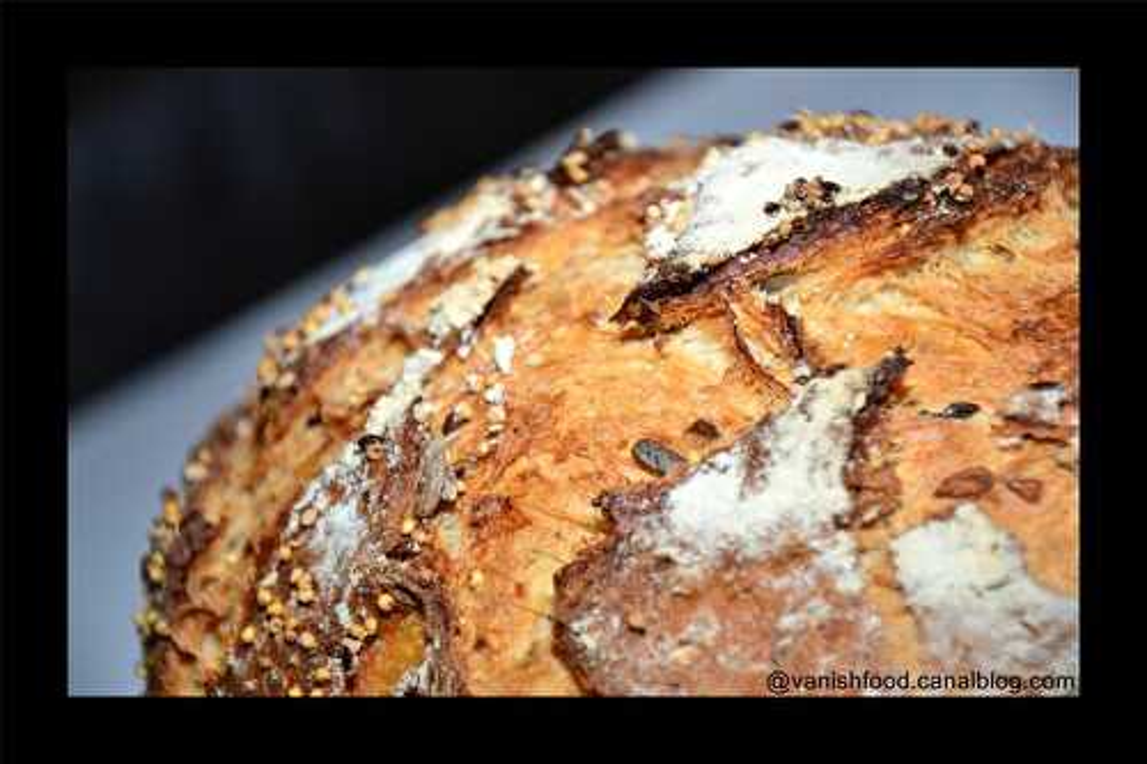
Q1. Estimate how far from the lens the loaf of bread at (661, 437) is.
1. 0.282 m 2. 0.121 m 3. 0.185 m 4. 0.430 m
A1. 1.

